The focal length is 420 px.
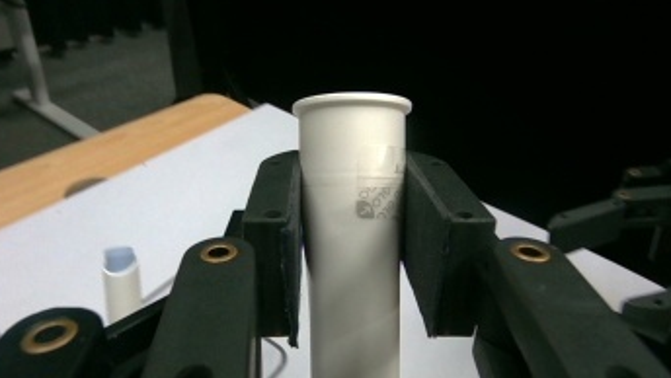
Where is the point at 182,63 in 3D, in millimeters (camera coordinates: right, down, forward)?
(-529, -434, 1461)

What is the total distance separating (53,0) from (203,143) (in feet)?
7.041

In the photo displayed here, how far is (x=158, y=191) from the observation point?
1.277ft

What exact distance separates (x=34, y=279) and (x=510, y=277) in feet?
1.088

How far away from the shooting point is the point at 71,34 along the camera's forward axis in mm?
2169

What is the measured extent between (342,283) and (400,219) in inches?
0.76

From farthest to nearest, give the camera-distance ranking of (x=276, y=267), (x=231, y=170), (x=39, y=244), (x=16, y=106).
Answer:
(x=16, y=106) → (x=231, y=170) → (x=39, y=244) → (x=276, y=267)

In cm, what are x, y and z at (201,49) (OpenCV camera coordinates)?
(-43.8, -45.6, 139.0)

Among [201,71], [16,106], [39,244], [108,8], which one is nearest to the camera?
[39,244]

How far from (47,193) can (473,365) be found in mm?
396

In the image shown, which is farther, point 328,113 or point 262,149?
point 262,149

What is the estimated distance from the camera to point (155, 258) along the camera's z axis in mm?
326

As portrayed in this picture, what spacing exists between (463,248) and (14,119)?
2025mm

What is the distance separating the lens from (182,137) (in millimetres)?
498

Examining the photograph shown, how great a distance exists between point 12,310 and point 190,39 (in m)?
1.297

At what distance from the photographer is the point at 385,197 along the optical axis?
0.089 m

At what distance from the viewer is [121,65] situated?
216.2 cm

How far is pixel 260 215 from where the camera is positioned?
76 mm

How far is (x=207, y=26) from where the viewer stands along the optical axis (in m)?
1.329

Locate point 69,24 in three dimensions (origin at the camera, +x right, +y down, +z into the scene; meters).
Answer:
(-1.358, -0.841, 2.138)

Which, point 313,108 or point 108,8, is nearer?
point 313,108

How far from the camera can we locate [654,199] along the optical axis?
0.720ft

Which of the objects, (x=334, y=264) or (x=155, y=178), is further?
(x=155, y=178)
